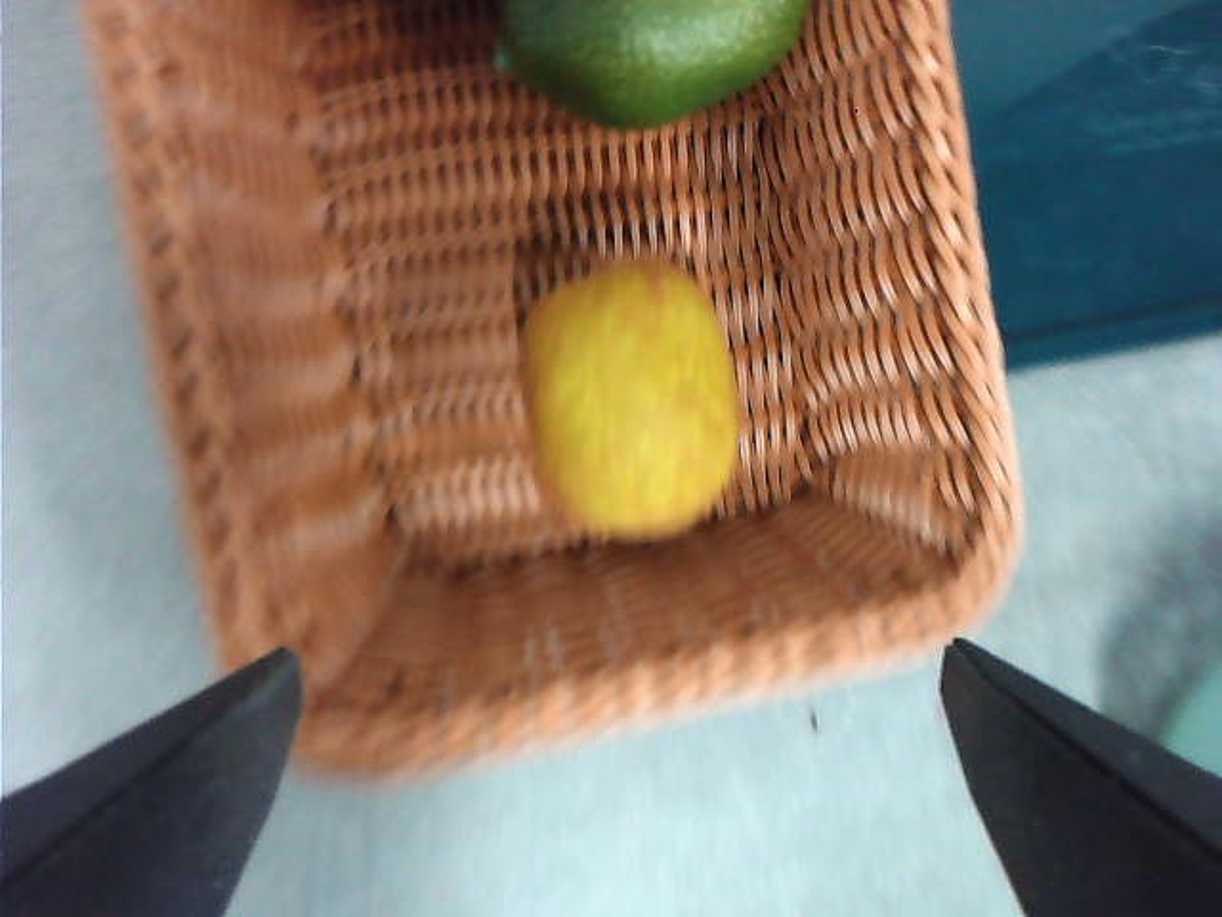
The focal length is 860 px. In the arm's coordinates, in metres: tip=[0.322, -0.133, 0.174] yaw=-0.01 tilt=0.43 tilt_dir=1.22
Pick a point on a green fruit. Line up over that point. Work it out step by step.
Green fruit: pixel (653, 46)
Going straight down, the gripper lands at: (565, 583)
Offset right in the picture ≈ 0.020 m
Offset up in the picture ≈ 0.135 m
Picture right, in the arm's axes = (cos(yaw), sin(yaw)) = (cos(-0.01), sin(-0.01)) = (1.000, -0.010)
Picture up, in the arm's axes = (-sin(yaw), cos(yaw)) = (0.010, 1.000)
Move = offset right × picture right + offset up × picture up = 0.020 × (1.000, -0.010) + 0.135 × (0.010, 1.000) = (0.021, 0.135) m
New position = tip + move = (0.322, -0.133) + (0.021, 0.135) = (0.343, 0.002) m
Distance to move = √(0.021² + 0.135²) = 0.137 m
Lined up already (within 0.02 m)? 0.137 ≥ 0.02, so no
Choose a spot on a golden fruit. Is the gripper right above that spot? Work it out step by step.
Golden fruit: pixel (631, 400)
Going straight down, the gripper lands at: (565, 583)
Offset right in the picture ≈ 0.014 m
Offset up in the picture ≈ 0.048 m
Picture right, in the arm's axes = (cos(yaw), sin(yaw)) = (cos(-0.01), sin(-0.01)) = (1.000, -0.010)
Picture up, in the arm's axes = (-sin(yaw), cos(yaw)) = (0.010, 1.000)
Move = offset right × picture right + offset up × picture up = 0.014 × (1.000, -0.010) + 0.048 × (0.010, 1.000) = (0.014, 0.048) m
New position = tip + move = (0.322, -0.133) + (0.014, 0.048) = (0.336, -0.085) m
Distance to move = √(0.014² + 0.048²) = 0.050 m
Lined up (within 0.02 m)? 0.050 ≥ 0.02, so no
